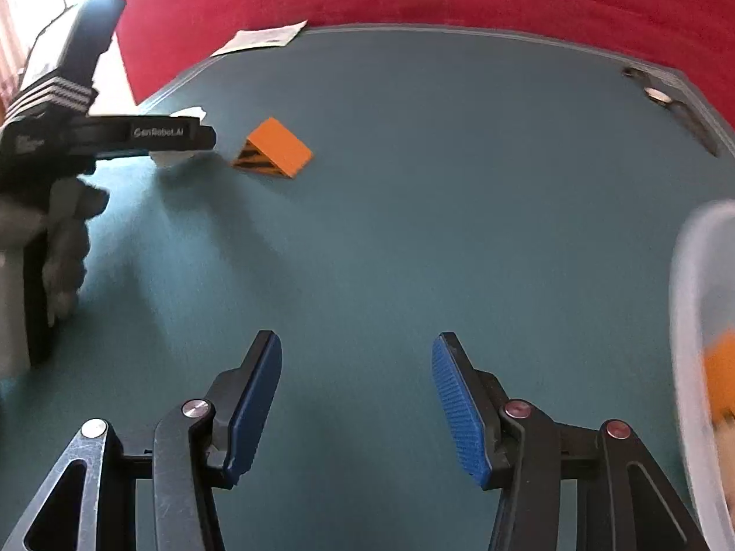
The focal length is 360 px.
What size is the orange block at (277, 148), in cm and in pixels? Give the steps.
Physical size ≈ 3.6 cm
Endpoints: (257, 171), (291, 133)
Apparent size = √((291 − 257)² + (171 − 133)²) = 51 px
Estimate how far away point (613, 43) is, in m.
0.374
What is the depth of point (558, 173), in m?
0.208
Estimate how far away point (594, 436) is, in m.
0.065
